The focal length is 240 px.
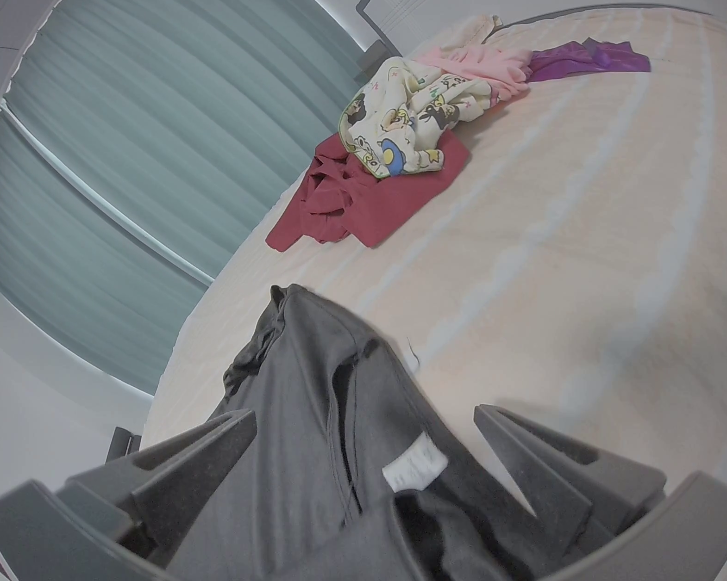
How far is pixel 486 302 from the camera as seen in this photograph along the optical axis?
13.3cm

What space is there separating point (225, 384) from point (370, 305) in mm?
226

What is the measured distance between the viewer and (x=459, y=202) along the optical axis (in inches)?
7.73

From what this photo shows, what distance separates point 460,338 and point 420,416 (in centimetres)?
4.9

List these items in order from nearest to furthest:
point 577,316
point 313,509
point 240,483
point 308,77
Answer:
1. point 577,316
2. point 313,509
3. point 240,483
4. point 308,77

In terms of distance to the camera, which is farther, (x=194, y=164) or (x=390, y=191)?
(x=194, y=164)

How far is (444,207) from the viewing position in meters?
0.21

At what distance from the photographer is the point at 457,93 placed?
20.1cm

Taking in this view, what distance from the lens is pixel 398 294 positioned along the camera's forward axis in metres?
0.19

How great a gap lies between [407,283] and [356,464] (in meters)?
0.13

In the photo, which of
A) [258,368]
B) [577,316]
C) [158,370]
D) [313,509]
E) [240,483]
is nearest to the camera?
[577,316]

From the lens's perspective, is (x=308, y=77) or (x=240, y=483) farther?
(x=308, y=77)

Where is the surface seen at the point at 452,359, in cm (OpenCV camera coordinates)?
(5.0, 3.9, 12.9)

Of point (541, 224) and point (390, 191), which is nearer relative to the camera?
point (541, 224)

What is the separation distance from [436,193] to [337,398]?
0.20 meters

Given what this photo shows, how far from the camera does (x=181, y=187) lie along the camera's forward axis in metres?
1.19

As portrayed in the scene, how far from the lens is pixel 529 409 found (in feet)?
0.29

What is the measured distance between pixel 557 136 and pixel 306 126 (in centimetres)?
151.3

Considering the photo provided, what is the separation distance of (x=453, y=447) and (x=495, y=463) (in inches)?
0.86

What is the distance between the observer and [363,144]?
25.6cm

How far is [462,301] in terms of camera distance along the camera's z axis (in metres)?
0.14

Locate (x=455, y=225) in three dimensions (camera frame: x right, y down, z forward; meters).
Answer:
(0.075, -0.052, 0.184)

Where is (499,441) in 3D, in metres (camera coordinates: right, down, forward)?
(0.049, 0.054, 0.070)
